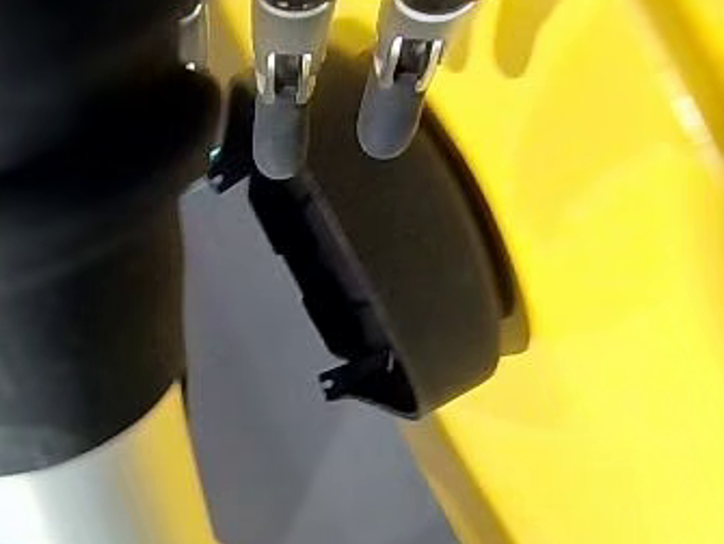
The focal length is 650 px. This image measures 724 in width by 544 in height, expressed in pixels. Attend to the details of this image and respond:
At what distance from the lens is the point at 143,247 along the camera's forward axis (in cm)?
6.3

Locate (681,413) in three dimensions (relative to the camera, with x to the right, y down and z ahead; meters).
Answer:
(0.103, 0.047, 0.239)

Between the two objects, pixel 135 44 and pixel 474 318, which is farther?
pixel 474 318

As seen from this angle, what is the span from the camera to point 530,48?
0.21 m

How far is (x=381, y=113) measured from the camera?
0.18 m

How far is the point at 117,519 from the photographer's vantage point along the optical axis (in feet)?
0.29

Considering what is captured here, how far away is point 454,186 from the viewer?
27.7cm

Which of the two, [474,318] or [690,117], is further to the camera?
[474,318]

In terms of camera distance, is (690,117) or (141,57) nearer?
(141,57)

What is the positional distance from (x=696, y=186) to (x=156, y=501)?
0.522ft

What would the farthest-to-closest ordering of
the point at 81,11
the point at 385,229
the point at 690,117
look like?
the point at 385,229 > the point at 690,117 > the point at 81,11

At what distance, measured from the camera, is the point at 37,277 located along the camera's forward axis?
0.185ft

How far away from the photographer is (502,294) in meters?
0.30

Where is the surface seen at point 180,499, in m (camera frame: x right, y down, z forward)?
(-0.027, 0.034, 0.094)

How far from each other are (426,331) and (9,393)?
0.707ft

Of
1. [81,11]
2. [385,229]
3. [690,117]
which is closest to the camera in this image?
[81,11]

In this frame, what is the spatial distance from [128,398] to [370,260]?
0.19 metres

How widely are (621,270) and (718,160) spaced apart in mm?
58

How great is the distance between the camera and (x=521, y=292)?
291mm

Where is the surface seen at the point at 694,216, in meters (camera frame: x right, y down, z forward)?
(0.086, -0.015, 0.192)

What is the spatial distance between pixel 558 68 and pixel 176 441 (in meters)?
0.17

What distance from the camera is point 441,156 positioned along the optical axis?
0.28 meters

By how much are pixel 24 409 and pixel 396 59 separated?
0.12 metres
